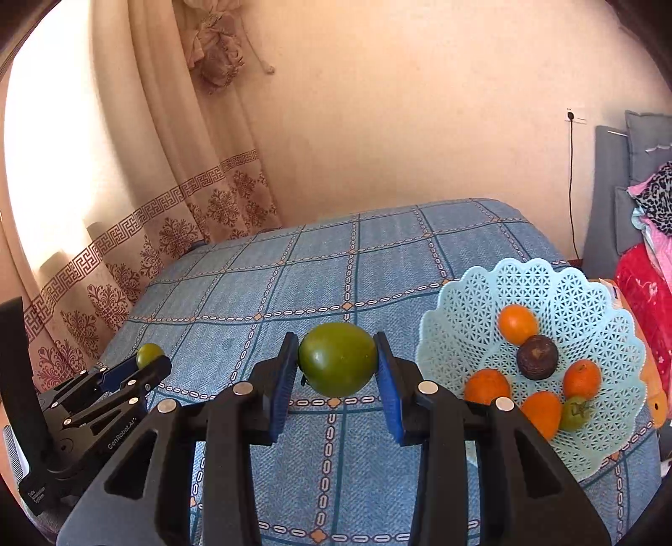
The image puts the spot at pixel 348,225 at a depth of 51.4 cm.
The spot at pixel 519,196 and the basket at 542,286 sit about 105.4 cm from each other.
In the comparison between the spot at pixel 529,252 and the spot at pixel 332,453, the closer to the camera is the spot at pixel 332,453.
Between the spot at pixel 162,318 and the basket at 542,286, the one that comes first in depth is the basket at 542,286.
